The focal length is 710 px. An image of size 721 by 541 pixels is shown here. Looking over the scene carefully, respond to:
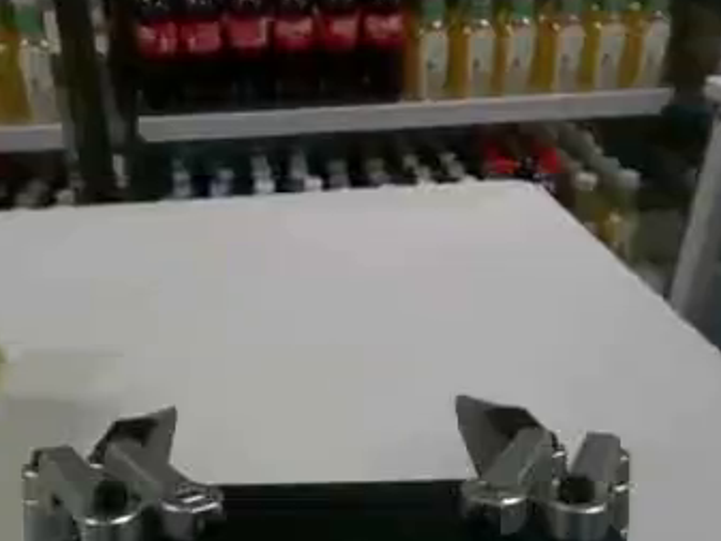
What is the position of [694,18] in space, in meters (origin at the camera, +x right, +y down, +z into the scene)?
(0.528, -0.401, 1.167)

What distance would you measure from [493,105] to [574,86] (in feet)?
0.513

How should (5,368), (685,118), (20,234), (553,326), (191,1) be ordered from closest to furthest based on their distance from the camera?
1. (5,368)
2. (553,326)
3. (20,234)
4. (191,1)
5. (685,118)

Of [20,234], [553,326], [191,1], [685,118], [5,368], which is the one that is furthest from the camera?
[685,118]

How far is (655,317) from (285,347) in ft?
0.825

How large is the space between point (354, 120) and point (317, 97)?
7.6 centimetres

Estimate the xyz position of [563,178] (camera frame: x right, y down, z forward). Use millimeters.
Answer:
(354, -162, 1279)

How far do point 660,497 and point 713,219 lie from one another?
881 millimetres

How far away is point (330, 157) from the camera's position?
1379mm

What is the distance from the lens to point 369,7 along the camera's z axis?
1.119 meters

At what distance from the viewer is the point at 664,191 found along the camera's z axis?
1.309m

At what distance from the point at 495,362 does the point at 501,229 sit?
197 millimetres

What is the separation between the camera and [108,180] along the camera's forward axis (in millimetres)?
1060

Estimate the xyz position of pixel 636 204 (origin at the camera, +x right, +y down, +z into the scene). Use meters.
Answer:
(0.502, -0.122, 1.342)

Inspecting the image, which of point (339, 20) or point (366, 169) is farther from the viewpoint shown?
point (366, 169)

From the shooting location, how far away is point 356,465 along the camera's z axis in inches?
14.30

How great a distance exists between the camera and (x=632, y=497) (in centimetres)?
35.1

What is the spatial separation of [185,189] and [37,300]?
0.788 metres

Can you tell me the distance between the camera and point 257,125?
1.128 meters

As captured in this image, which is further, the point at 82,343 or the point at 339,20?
the point at 339,20

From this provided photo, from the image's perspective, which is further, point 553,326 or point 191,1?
point 191,1

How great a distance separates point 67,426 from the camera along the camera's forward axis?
1.245 feet

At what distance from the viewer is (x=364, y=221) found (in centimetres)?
62.4
